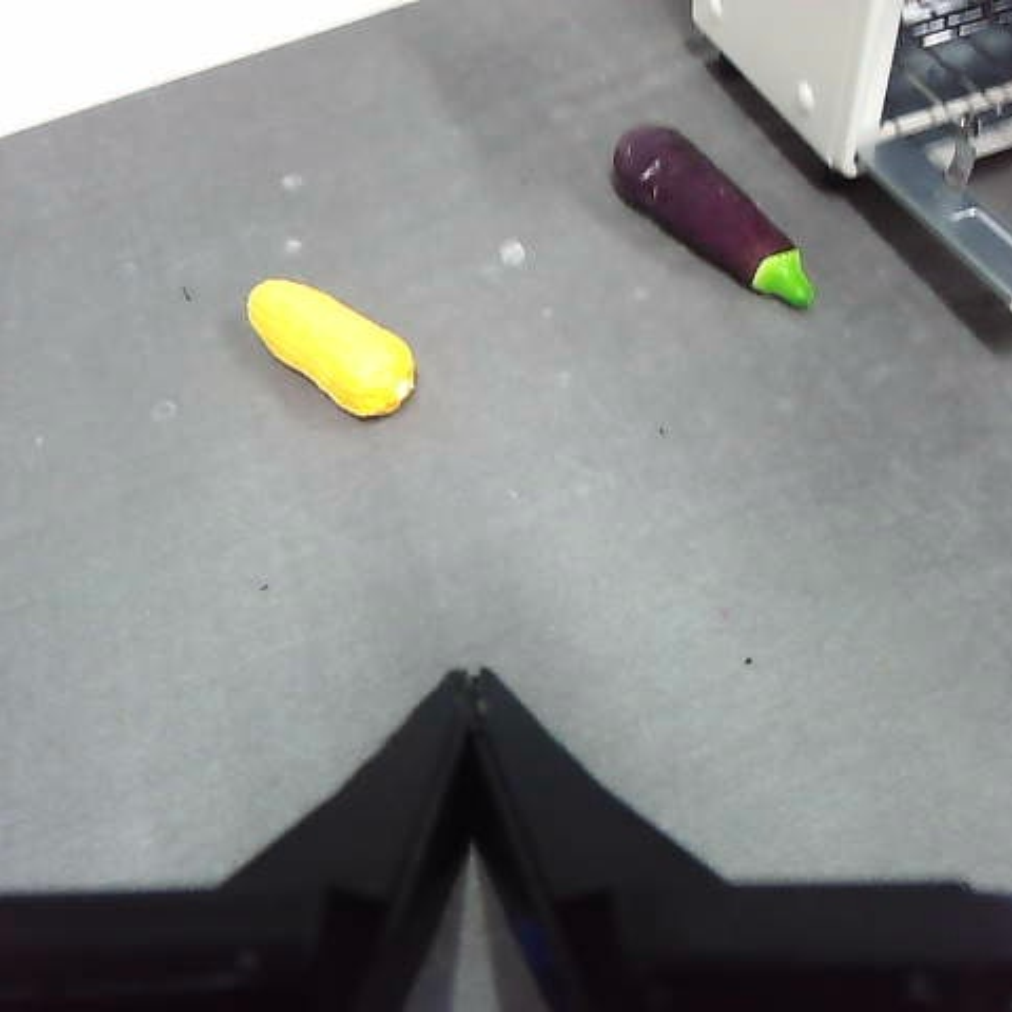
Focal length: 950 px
Question: I'd like to know the width of the fruit seen at [332, 348]. Measure in millimeters. Roughly is fine.
Answer: 45 millimeters

Question: Give an estimate of the distance between the fruit seen at [332, 348] and the oven seen at [812, 64]. Measure in millimeters. Roughly is fine.
Answer: 313 millimeters

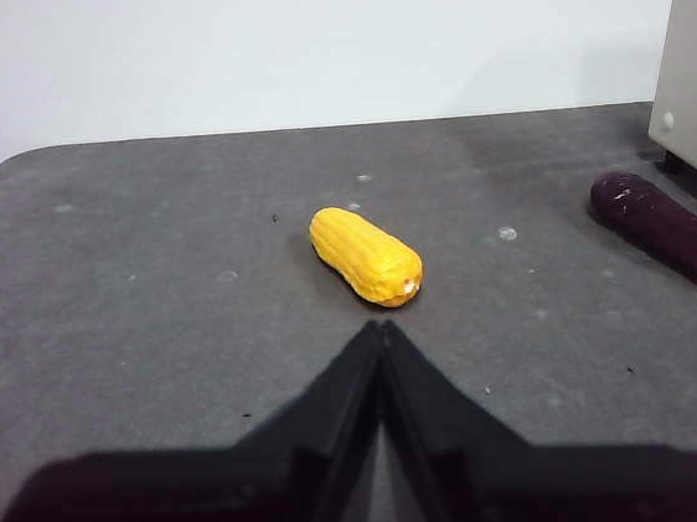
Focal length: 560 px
Question: I'd like to know the width of the corn seen at [365, 256]. Measure in millimeters. Roughly is fine.
Answer: 45 millimeters

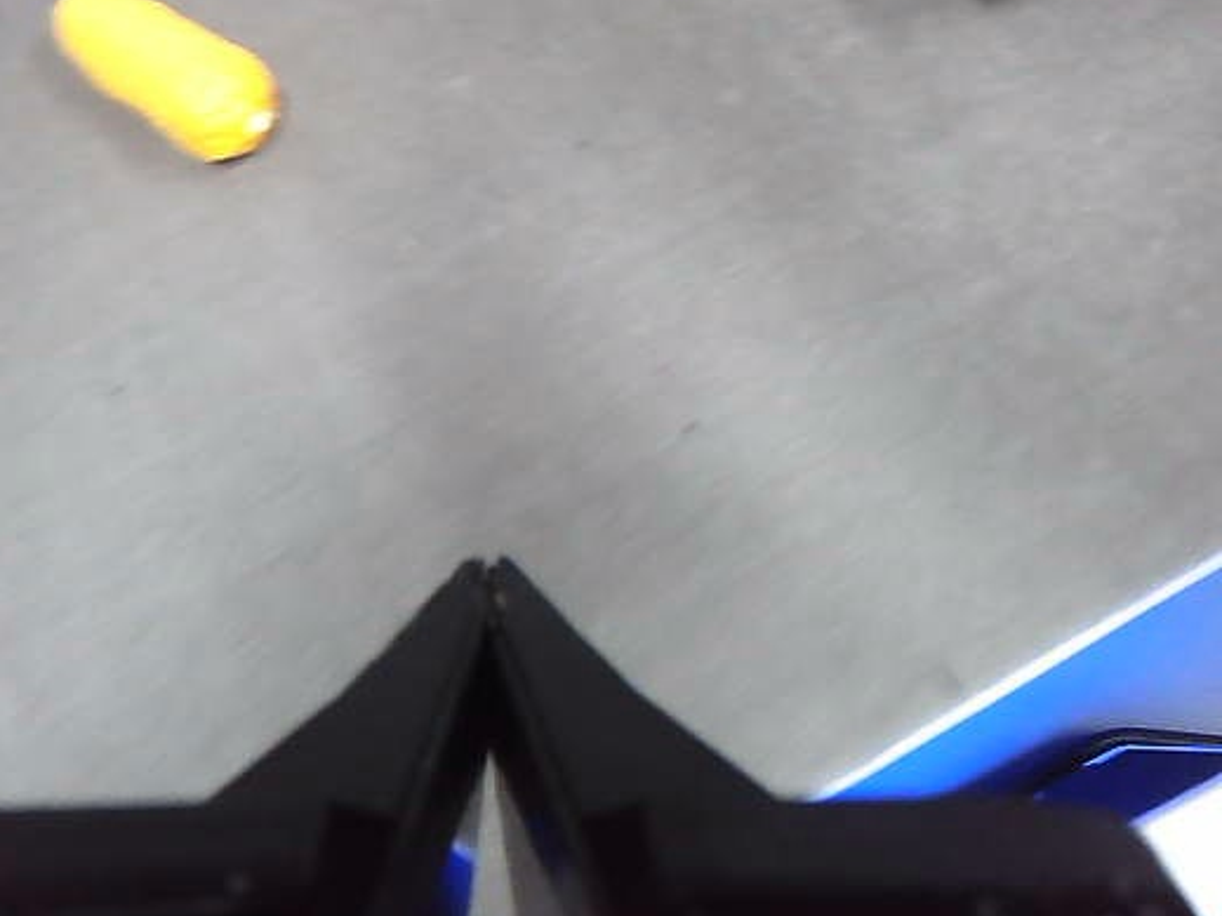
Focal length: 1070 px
Question: I'd like to know the width of the yellow-orange lumpy fruit seen at [165, 74]. Measure in millimeters. Roughly is fine.
Answer: 47 millimeters

